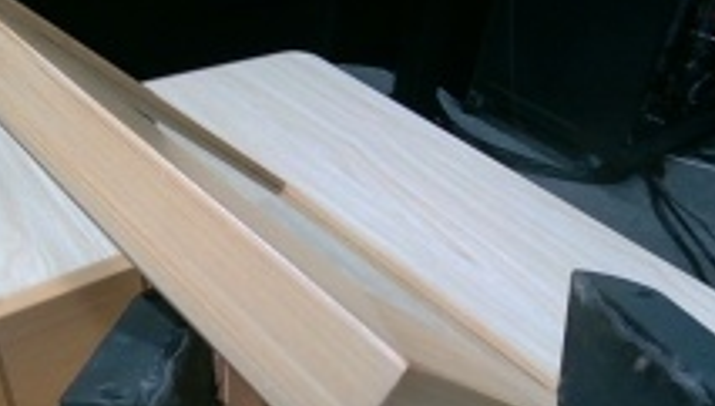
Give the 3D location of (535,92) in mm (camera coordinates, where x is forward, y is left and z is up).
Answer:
(1876, -441, 272)

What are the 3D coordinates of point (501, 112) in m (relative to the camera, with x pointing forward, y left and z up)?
(1.945, -0.372, 0.231)

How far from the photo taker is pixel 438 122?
5.997 feet

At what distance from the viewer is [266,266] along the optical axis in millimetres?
74

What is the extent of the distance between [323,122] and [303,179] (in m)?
0.09

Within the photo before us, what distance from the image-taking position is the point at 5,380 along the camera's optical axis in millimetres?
297

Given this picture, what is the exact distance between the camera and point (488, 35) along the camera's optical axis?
183.5 centimetres

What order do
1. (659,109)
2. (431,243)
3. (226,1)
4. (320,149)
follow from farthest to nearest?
(659,109) → (226,1) → (320,149) → (431,243)

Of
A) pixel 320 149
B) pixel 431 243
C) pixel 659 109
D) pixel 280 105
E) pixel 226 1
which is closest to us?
pixel 431 243

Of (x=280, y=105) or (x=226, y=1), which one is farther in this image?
(x=226, y=1)

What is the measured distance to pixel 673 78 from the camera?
72.64 inches

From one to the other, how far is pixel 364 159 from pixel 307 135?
5.5 cm

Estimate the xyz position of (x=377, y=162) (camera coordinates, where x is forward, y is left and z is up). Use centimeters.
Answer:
(57.0, -1.5, 3.0)

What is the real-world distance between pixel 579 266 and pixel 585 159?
1.43 metres

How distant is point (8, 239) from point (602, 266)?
0.38 meters

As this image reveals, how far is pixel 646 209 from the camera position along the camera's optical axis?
173.3 centimetres

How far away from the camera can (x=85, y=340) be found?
0.32m

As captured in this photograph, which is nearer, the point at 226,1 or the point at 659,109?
the point at 226,1

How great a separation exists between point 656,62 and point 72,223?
1.54 metres

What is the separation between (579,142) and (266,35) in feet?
2.69

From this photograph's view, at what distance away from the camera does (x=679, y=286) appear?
474 mm

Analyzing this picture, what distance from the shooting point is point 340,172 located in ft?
1.81
